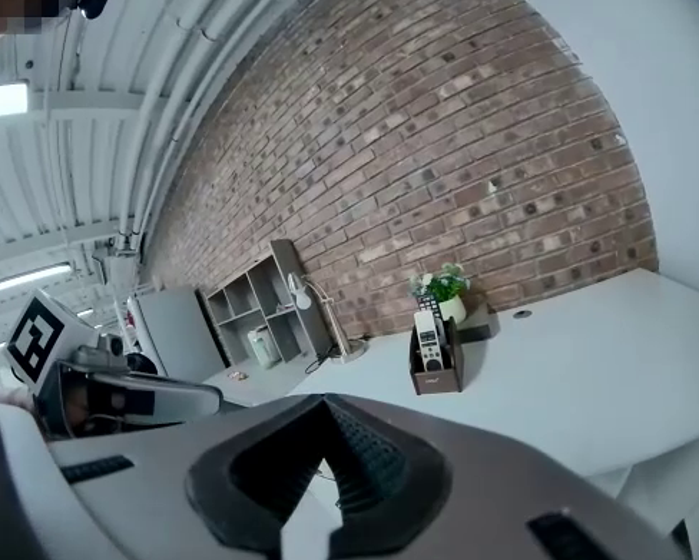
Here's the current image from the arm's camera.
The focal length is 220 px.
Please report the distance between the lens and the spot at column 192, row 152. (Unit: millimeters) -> 1368 mm.
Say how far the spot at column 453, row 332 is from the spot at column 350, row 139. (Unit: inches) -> 31.2 in.
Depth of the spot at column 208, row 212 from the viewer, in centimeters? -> 139.4 cm.
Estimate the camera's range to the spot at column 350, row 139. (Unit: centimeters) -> 79.9 cm.
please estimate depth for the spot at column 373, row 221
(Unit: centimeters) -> 84.2 cm.
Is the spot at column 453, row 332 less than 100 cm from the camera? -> Yes.
